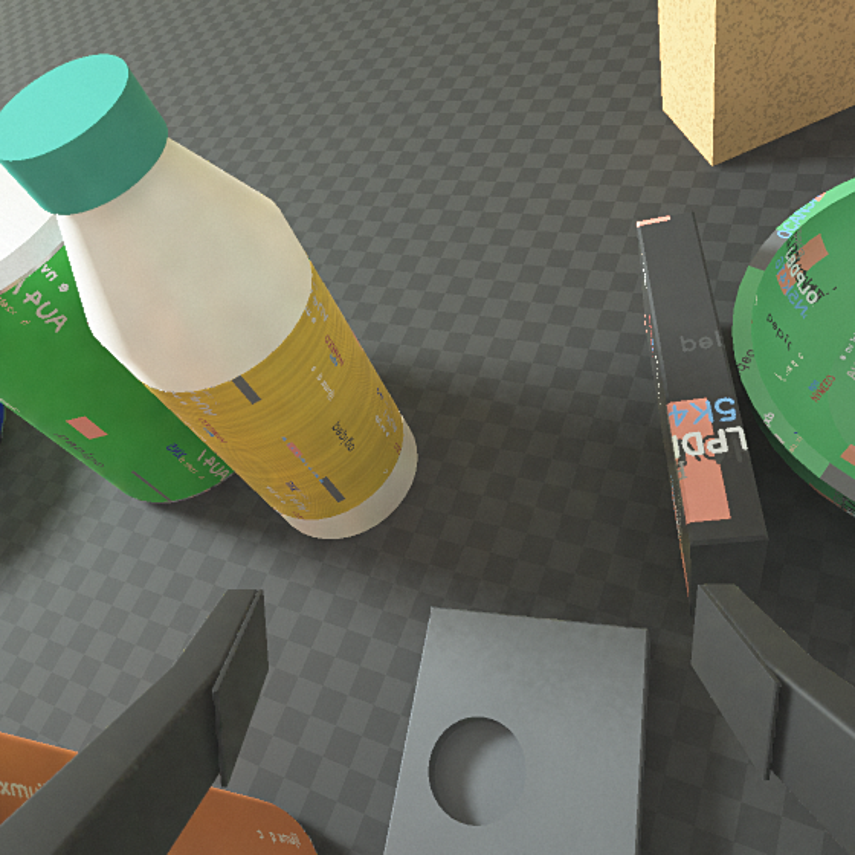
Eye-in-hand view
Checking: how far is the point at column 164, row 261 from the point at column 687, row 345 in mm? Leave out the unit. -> 121
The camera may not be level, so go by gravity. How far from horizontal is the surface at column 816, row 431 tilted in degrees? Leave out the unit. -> 40
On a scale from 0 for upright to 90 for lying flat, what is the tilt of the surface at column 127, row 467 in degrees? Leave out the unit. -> 0
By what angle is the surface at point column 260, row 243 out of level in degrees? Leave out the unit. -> 66
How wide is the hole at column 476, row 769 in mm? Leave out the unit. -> 24
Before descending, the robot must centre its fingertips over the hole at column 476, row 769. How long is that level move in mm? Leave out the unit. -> 22
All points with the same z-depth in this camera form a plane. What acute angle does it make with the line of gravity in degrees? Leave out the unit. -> 54
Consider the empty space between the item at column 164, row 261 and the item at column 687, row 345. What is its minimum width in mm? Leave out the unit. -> 78
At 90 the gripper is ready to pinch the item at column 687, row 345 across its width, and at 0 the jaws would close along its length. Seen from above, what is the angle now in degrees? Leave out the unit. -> 87
